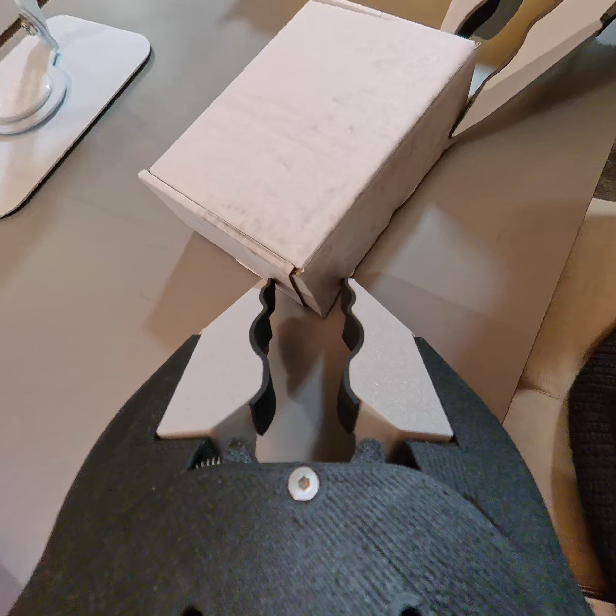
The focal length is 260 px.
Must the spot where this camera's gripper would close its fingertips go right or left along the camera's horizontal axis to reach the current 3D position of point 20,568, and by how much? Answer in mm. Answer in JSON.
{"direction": "left", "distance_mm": 158}

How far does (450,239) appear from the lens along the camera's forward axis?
161mm

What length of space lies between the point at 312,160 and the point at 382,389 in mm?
107

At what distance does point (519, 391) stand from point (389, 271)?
0.527 feet

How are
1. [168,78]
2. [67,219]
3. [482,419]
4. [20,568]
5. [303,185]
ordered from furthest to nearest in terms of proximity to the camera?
[168,78] → [67,219] → [20,568] → [303,185] → [482,419]

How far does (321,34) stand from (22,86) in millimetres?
301

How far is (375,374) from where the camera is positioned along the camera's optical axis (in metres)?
0.079

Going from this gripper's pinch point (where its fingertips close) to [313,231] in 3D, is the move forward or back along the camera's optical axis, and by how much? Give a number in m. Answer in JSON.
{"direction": "back", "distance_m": 0.040}

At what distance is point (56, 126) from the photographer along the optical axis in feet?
0.770

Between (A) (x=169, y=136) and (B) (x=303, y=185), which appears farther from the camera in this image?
(A) (x=169, y=136)

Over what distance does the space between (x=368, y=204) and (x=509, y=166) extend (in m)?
0.117

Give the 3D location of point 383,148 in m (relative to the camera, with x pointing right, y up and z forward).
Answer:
(0.035, 0.074, 0.119)

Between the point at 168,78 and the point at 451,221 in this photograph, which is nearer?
the point at 451,221

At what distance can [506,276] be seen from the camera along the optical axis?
0.150m

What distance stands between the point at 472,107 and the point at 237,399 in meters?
0.201

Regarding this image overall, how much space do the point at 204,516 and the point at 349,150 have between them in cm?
14.0

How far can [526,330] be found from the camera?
0.461ft

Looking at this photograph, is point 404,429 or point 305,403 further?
point 305,403

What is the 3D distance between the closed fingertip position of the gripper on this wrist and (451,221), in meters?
0.100

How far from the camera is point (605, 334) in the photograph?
0.202m

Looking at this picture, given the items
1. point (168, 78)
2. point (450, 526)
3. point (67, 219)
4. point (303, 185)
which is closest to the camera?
point (450, 526)

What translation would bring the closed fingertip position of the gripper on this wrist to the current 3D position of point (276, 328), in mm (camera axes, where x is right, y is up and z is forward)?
(-19, -27, 8)

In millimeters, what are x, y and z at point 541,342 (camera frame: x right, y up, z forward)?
(190, -28, 211)

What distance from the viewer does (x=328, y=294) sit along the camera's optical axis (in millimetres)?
143

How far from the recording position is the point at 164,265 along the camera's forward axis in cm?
18.4

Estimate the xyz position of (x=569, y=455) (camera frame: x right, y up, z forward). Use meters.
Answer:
(0.188, -0.106, 0.185)

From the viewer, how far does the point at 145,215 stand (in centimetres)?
19.8
